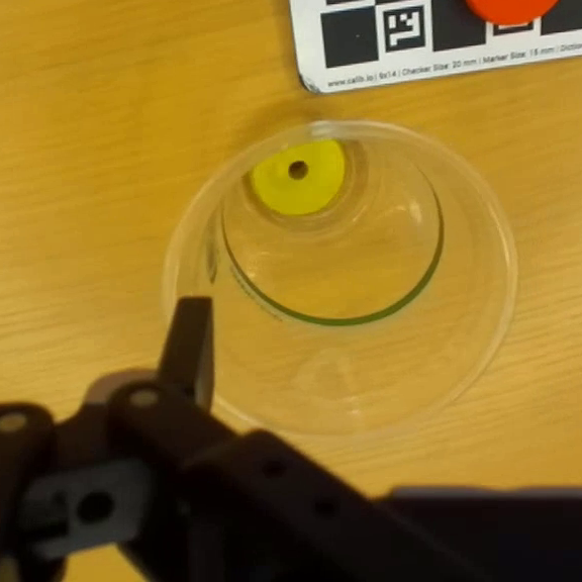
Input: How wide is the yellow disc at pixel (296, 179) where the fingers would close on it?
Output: 3.6 cm, roughly.
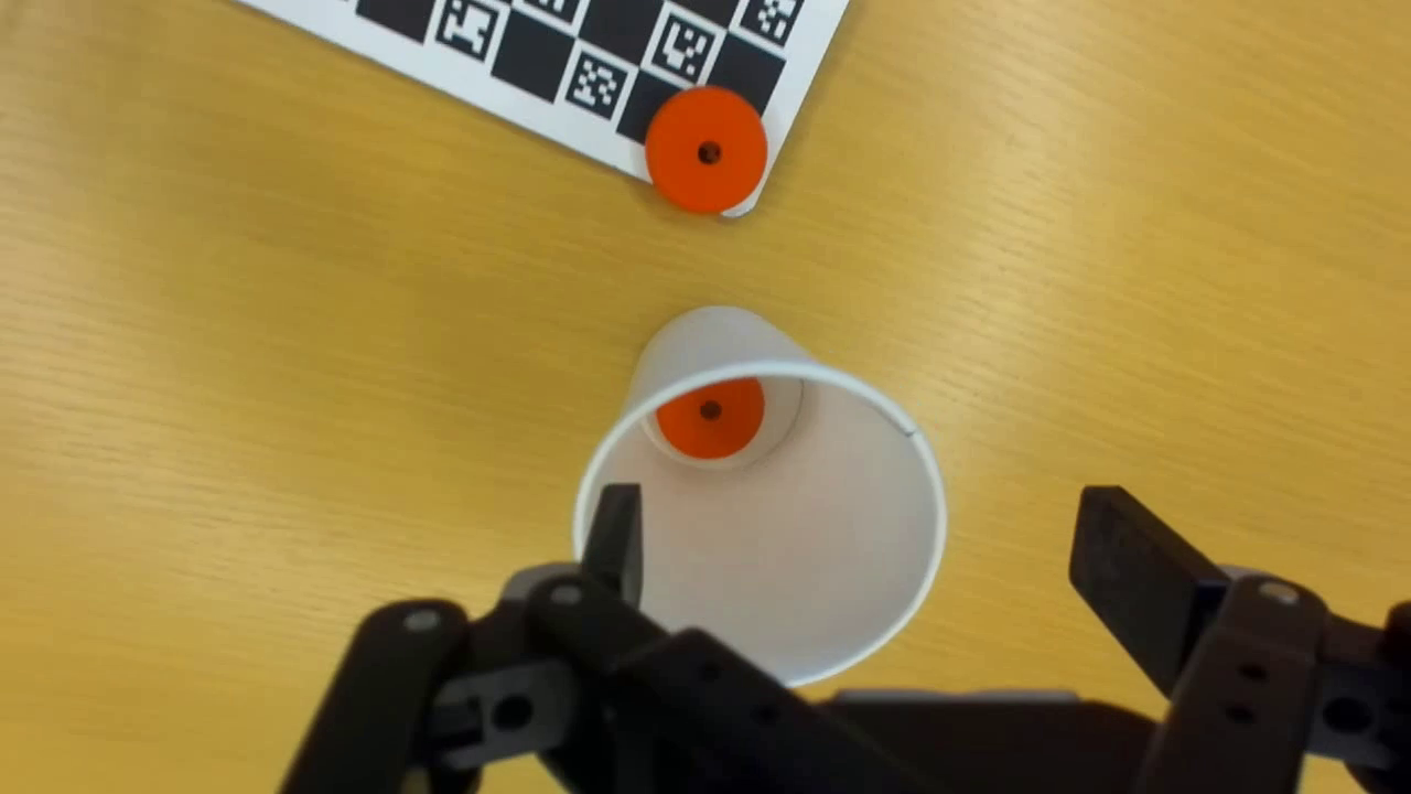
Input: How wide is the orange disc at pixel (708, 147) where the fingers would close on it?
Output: 3.7 cm, roughly.
